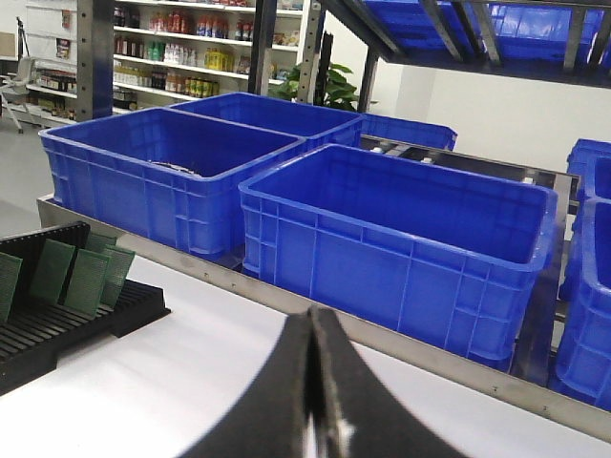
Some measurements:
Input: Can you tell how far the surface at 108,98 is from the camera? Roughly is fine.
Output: 43 inches
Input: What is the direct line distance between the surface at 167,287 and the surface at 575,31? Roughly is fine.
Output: 62 inches
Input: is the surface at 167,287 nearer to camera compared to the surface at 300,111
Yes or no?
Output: Yes
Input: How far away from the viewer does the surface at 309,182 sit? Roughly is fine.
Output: 35 inches
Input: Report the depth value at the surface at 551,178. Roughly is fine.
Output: 53 inches
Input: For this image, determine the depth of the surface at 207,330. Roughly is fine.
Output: 26 inches
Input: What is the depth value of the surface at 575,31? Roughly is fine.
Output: 62 inches
